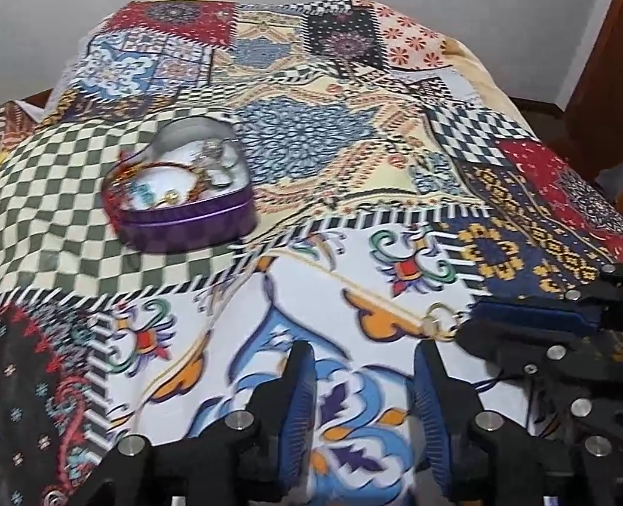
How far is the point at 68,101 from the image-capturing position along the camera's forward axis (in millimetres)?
329

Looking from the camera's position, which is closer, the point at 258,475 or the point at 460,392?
the point at 258,475

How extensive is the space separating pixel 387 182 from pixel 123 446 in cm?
19.5

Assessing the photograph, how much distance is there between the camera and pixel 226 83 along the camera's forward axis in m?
0.46

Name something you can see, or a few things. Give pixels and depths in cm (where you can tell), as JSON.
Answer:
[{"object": "purple heart-shaped tin", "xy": [183, 209], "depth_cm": 19.4}, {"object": "small gold-coloured ring", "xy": [440, 321]}, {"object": "patchwork-printed bedspread", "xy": [365, 125], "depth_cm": 27.2}]

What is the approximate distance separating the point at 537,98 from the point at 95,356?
2371 millimetres

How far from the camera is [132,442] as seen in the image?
0.227 ft

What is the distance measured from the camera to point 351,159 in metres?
0.23

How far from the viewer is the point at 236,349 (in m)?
0.14

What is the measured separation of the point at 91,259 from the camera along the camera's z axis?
20.3cm

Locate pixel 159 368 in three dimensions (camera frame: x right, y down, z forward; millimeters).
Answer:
(-70, 51, 149)

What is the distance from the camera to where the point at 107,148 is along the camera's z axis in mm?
255

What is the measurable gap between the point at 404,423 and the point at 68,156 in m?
0.30

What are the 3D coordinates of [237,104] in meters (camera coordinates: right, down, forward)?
(-0.072, -0.137, 0.319)

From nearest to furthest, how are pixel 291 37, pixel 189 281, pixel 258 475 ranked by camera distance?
pixel 258 475
pixel 189 281
pixel 291 37

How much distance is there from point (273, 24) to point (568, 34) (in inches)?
72.04

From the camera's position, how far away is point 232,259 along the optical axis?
20.5 cm

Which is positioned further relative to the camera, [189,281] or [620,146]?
[620,146]
